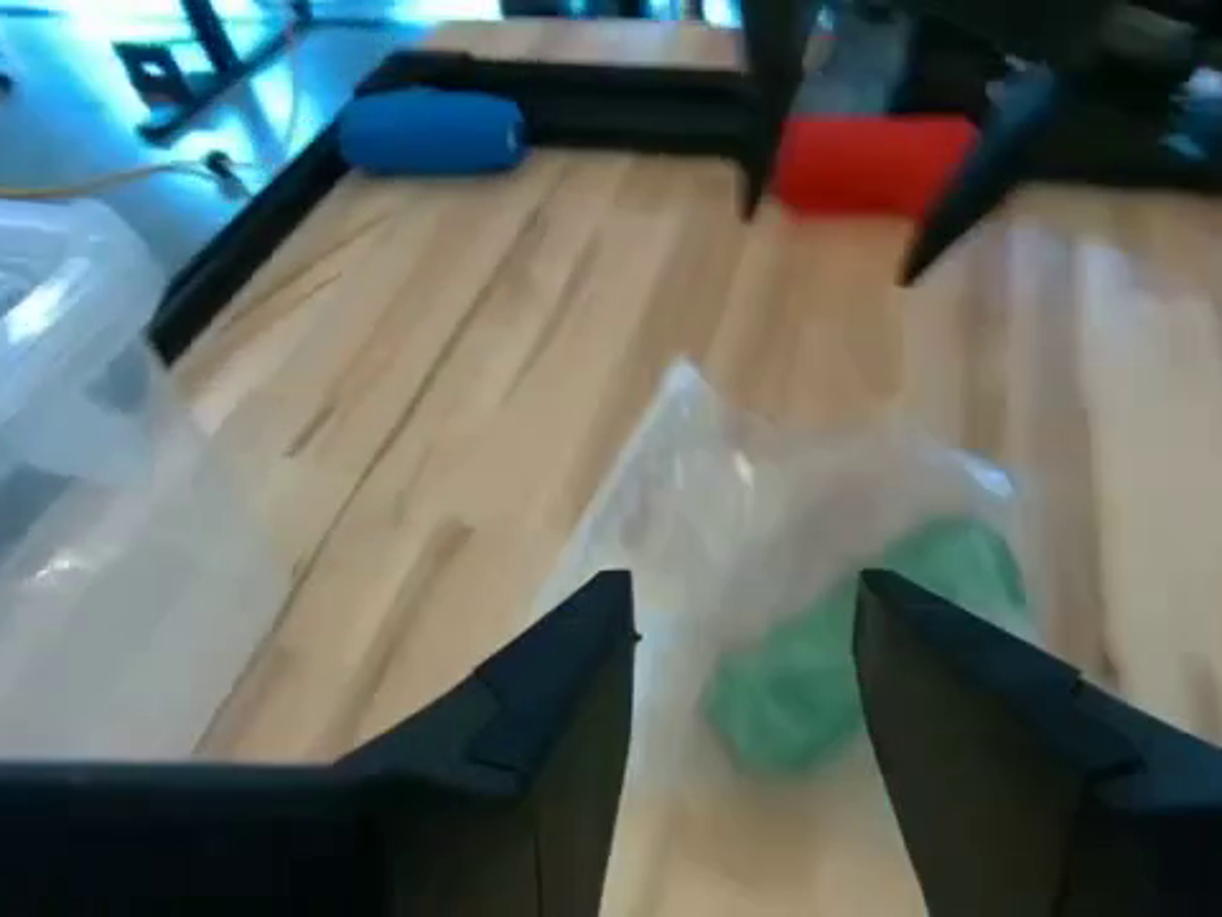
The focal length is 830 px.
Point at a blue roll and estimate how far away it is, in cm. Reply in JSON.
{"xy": [416, 131], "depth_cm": 50.1}
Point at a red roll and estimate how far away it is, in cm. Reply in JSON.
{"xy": [856, 164], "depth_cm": 42.5}
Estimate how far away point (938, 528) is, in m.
0.306
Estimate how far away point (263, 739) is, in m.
0.284
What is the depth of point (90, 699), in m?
0.299
